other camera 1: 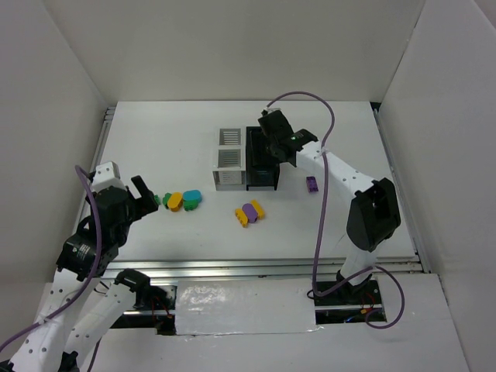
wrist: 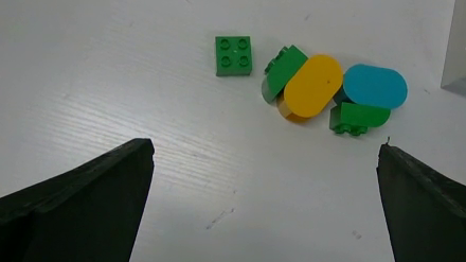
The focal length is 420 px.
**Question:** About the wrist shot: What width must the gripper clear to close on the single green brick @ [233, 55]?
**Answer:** 32 mm

